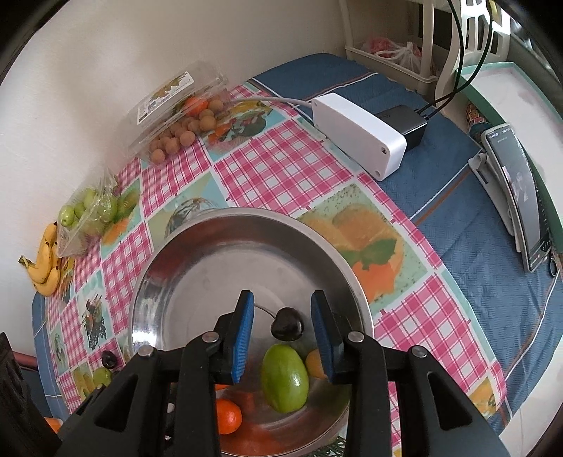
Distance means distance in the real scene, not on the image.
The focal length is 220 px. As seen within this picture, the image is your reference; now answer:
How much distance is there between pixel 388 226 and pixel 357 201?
1.52 inches

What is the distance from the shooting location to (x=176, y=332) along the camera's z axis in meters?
0.194

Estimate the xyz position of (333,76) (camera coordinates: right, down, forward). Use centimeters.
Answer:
(9.1, -28.2, 28.1)

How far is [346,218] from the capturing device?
193mm

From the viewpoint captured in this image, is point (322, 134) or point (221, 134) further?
point (221, 134)

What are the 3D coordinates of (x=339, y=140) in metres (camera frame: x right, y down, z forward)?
(0.065, -0.111, 0.213)

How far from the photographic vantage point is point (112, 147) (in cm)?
29.9

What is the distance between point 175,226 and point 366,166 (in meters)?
0.227

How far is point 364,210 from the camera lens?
19.1 cm

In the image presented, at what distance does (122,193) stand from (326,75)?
420mm

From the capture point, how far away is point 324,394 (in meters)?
0.140

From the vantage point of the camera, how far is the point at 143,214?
0.261 m

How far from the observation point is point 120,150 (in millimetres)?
315

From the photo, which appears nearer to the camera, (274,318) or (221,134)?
(274,318)

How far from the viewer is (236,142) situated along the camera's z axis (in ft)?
0.846

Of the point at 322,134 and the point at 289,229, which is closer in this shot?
the point at 289,229

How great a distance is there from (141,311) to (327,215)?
0.216 meters

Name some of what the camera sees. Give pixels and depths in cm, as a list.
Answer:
- cherry (287, 323): 15.5 cm
- small yellow fruit (314, 364): 13.8 cm
- green fruit (284, 378): 13.0 cm
